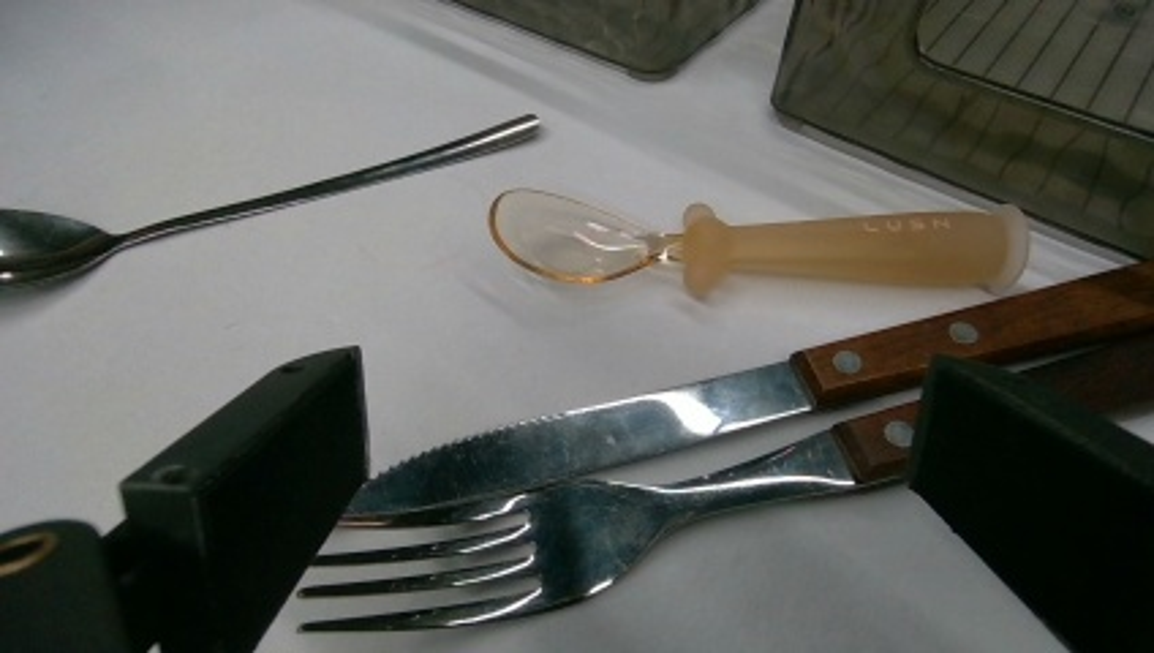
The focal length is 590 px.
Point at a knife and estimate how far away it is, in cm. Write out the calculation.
Location: (1084, 311)
Opposite edges: (744, 370), (758, 423)
Span in pixels = √((758 - 744)² + (423 - 370)²) = 55 px
Actual span ≈ 1.2 cm
Depth = focal length · actual span / span in pixels = 590 · 1.2 / 55 = 12.9 cm
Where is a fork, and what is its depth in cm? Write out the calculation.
Location: (591, 526)
Opposite edges: (593, 482), (611, 583)
Span in pixels = √((611 - 593)² + (583 - 482)²) = 103 px
Actual span ≈ 1.9 cm
Depth = focal length · actual span / span in pixels = 590 · 1.9 / 103 = 10.9 cm
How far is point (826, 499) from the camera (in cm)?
11.8
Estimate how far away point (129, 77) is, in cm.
23.3
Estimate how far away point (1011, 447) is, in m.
0.068
